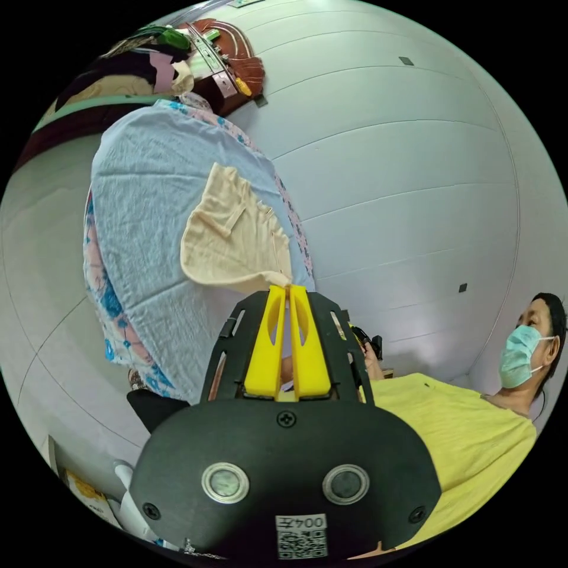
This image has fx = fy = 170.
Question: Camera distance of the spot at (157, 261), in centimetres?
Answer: approximately 29.2 centimetres

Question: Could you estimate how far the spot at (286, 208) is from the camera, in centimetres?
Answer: approximately 113.8 centimetres

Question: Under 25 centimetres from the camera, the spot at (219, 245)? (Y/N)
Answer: N

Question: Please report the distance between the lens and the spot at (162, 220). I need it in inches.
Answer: approximately 12.2 inches

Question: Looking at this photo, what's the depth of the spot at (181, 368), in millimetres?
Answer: approximately 291 millimetres

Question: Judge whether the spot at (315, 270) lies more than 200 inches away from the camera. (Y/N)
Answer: N

